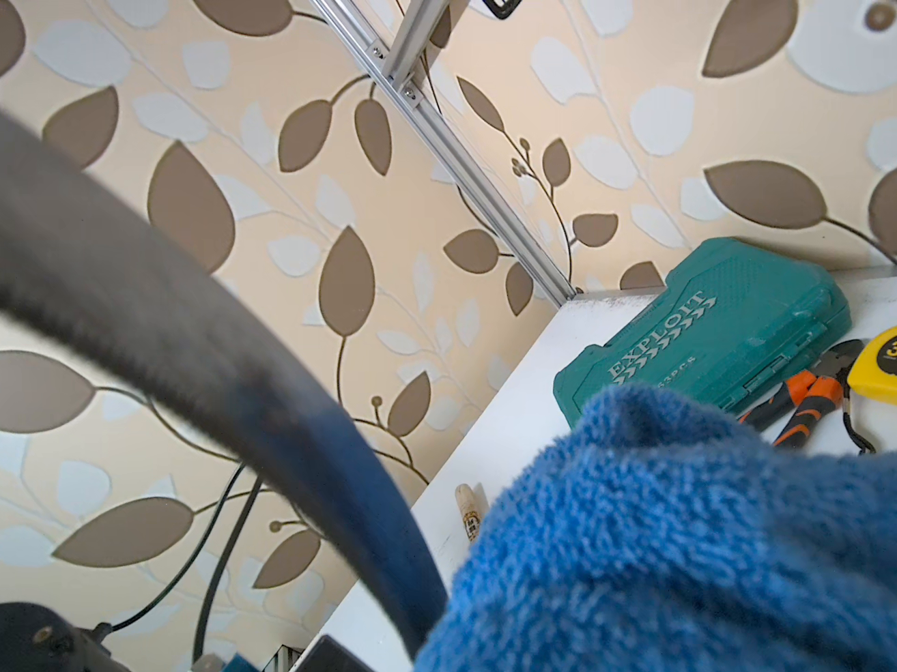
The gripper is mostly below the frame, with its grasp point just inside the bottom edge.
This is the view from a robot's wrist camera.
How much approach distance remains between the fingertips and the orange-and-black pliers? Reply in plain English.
For the fingertips to be even with the orange-and-black pliers, the arm must advance 24.8 cm.
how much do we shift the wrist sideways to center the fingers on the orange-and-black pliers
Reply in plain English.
The side-to-side move that centers the gripper on the orange-and-black pliers is 22.5 cm right.
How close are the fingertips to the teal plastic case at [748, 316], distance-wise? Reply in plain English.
Measured from the fingertips, the teal plastic case is 36.8 cm away.
